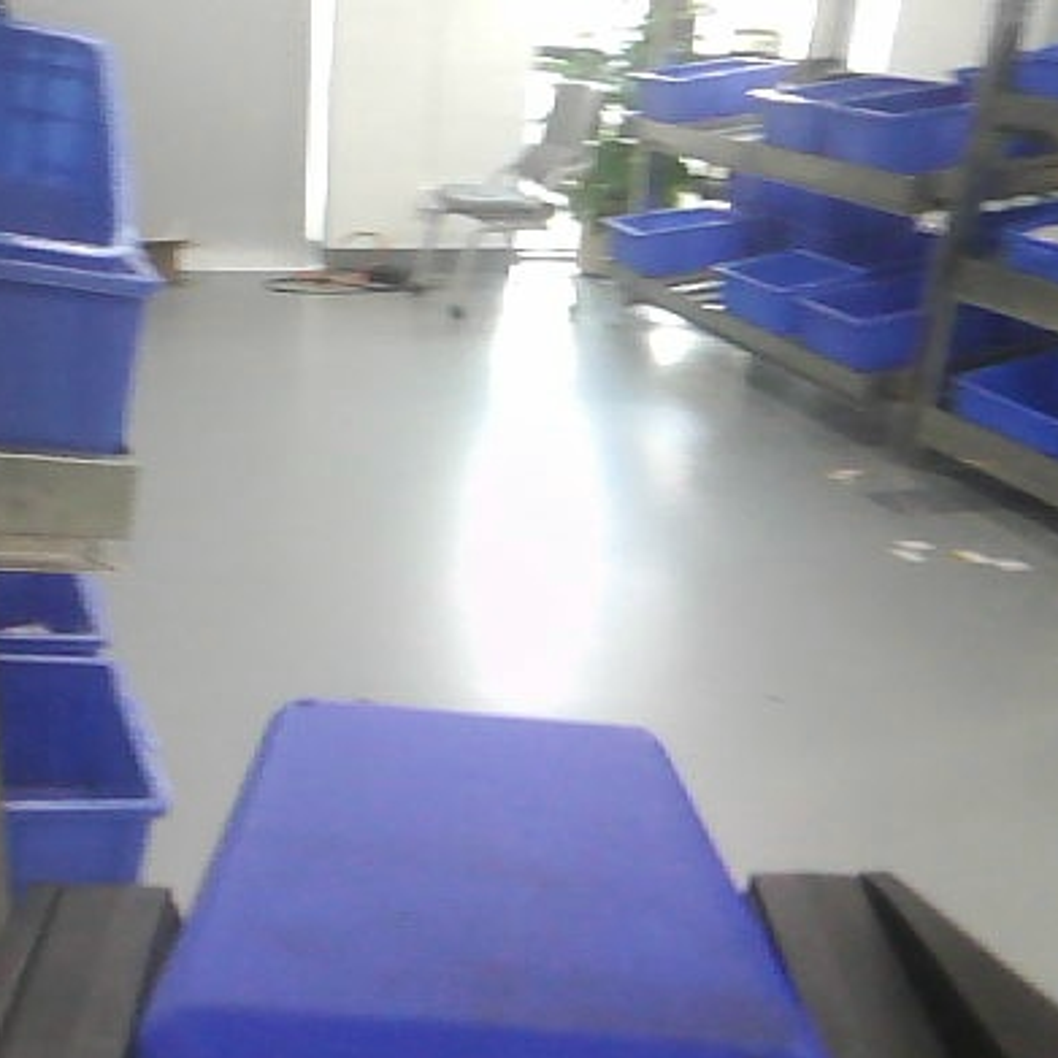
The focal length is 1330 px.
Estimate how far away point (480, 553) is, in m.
3.381
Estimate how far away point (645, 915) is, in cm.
9.0
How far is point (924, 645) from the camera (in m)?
2.971
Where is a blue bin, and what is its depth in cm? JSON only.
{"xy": [480, 1040], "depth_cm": 7.7}
